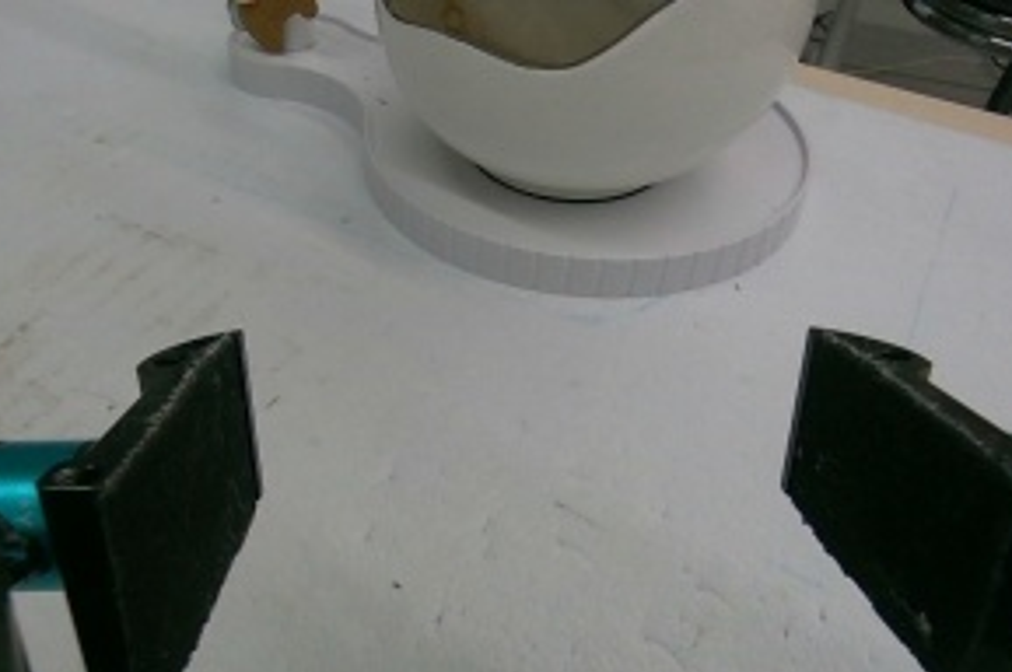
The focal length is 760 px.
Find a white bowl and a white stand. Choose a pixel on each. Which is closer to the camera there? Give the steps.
White bowl: pixel (590, 131), depth ≈ 21.5 cm
White stand: pixel (667, 239), depth ≈ 24.4 cm
Comparison: 21.5 < 24.4
Answer: white bowl
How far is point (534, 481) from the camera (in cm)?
19.5
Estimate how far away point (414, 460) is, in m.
0.199
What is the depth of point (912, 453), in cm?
8.7
